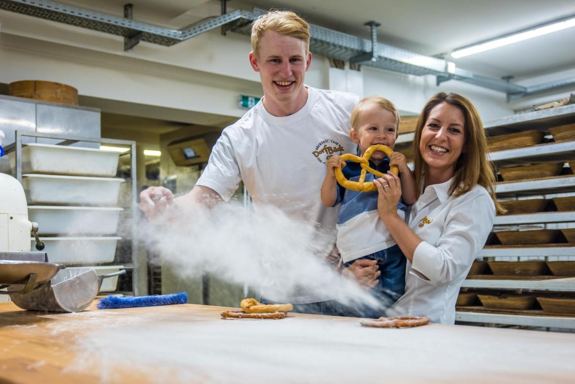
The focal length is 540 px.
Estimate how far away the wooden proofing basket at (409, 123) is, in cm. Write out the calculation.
Endpoints: (398, 134), (418, 115)
Real size ≈ 22.4 cm
Size in pixels = √((418 - 398)² + (134 - 115)²) = 28 px
Distance = focal length × real size / size in pixels = 540 × 22.4 / 28 = 432.0 cm
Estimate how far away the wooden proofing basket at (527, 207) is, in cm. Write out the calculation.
Endpoints: (501, 206), (548, 203)
Real size ≈ 34.7 cm
Size in pixels = √((548 - 501)² + (206 - 203)²) = 47 px
Distance = focal length × real size / size in pixels = 540 × 34.7 / 47 = 398.7 cm
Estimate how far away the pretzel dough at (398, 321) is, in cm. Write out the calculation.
Endpoints: (359, 322), (429, 322)
Real size ≈ 20.1 cm
Size in pixels = 429 - 359 = 70 px
Distance = focal length × real size / size in pixels = 540 × 20.1 / 70 = 155.1 cm
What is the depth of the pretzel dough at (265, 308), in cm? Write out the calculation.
Endpoints: (240, 305), (292, 305)
Real size ≈ 18.1 cm
Size in pixels = 292 - 240 = 52 px
Distance = focal length × real size / size in pixels = 540 × 18.1 / 52 = 188.0 cm
